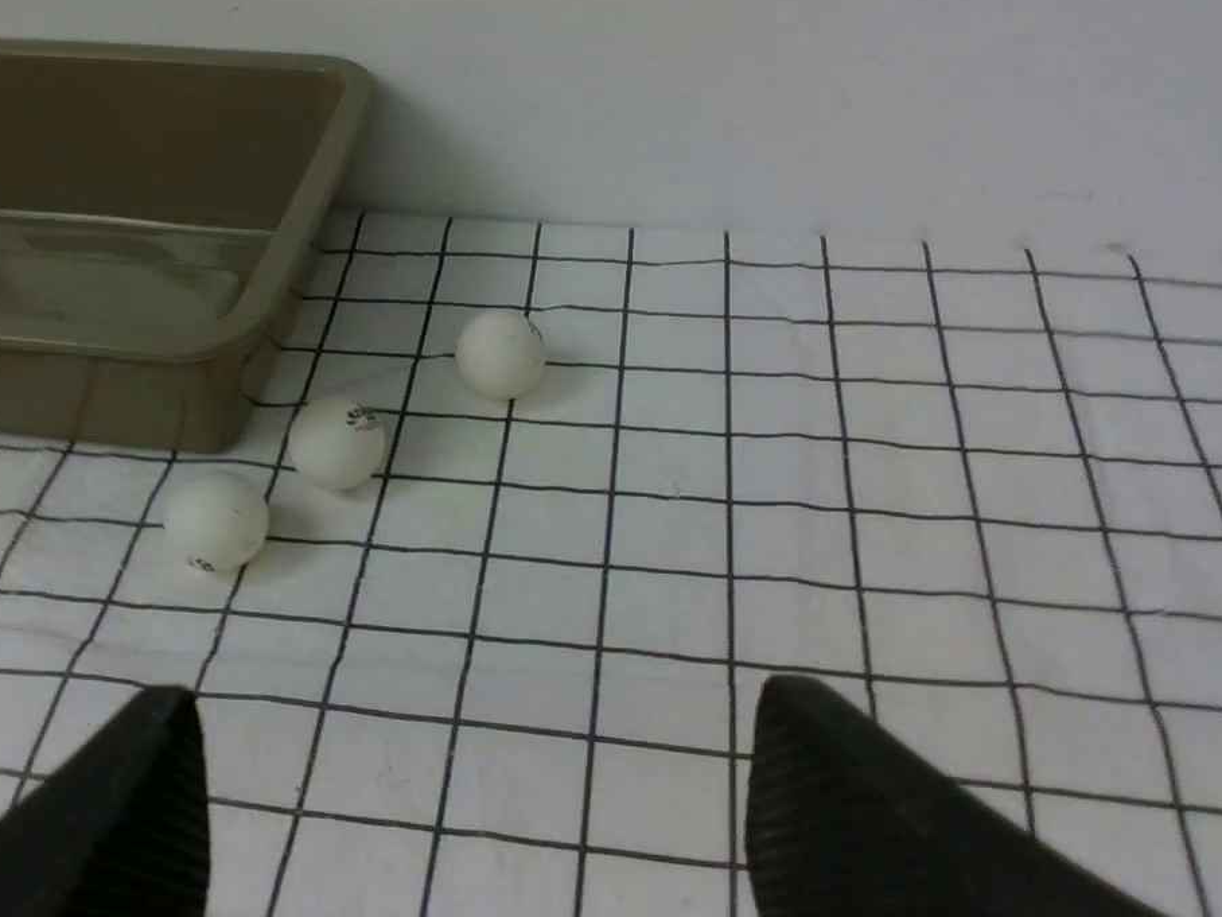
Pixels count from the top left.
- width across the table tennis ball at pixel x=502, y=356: 3.9 centimetres
